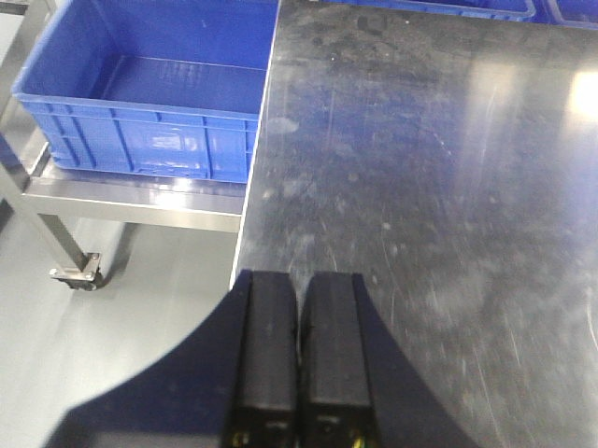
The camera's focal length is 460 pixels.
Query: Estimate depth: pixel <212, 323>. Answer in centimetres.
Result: Roughly 9 centimetres from the viewpoint.
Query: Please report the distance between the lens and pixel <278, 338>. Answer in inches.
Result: Its depth is about 4 inches.
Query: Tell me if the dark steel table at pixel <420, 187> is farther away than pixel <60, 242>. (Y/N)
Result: N.
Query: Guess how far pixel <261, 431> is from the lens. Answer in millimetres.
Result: That's 79 millimetres.
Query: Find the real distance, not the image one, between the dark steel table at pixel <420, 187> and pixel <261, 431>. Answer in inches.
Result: Close to 10 inches.
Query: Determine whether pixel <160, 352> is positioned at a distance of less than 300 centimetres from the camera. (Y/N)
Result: Y.
